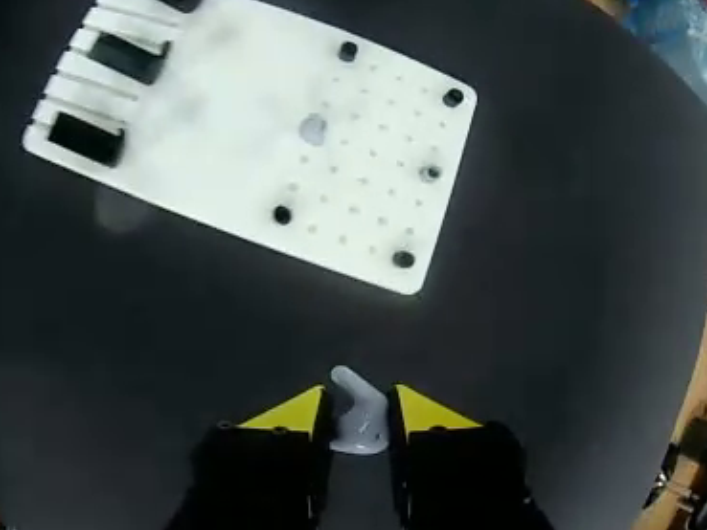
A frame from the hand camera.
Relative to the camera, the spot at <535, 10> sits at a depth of 29 centimeters.
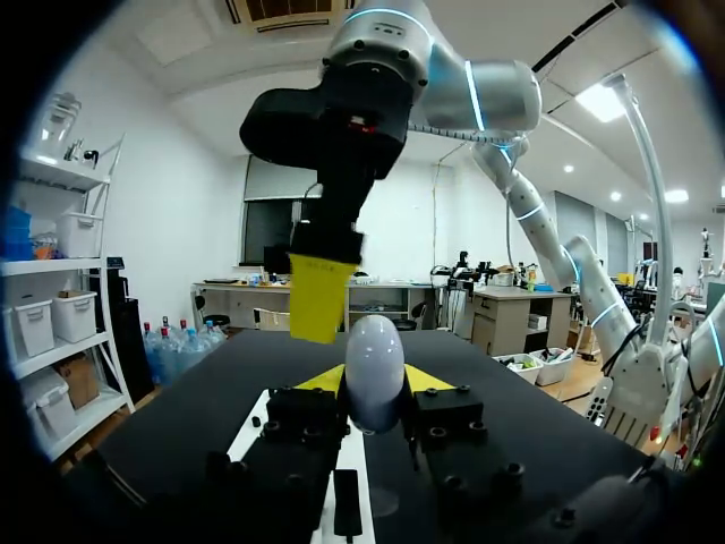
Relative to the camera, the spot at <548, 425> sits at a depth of 22 centimeters.
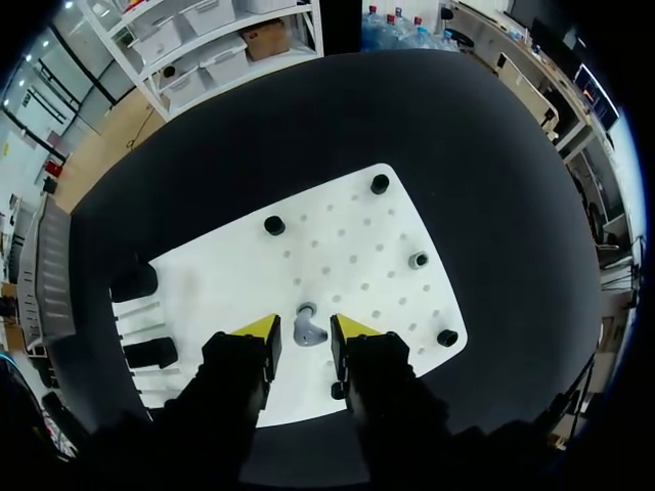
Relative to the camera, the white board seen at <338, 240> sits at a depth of 15 centimeters.
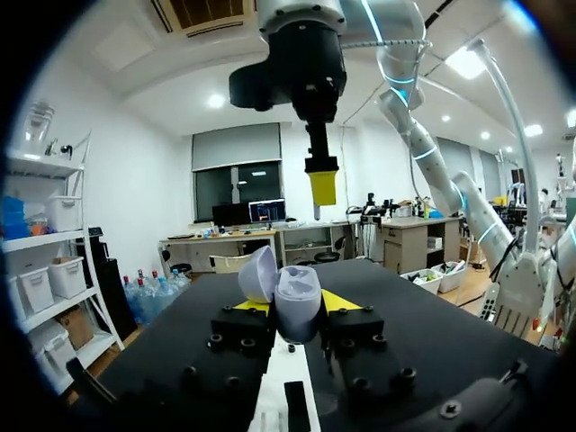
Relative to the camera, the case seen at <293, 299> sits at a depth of 8 centimeters.
